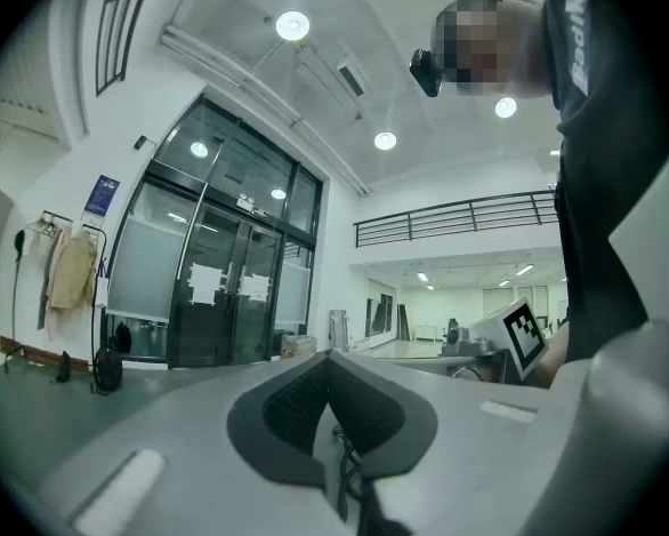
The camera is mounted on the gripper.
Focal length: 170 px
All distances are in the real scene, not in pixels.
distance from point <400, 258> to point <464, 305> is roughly 5.71m
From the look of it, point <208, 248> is 2.17m from the camera.
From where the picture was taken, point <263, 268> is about 2.92m away.
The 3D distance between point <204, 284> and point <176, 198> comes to 1.31m.
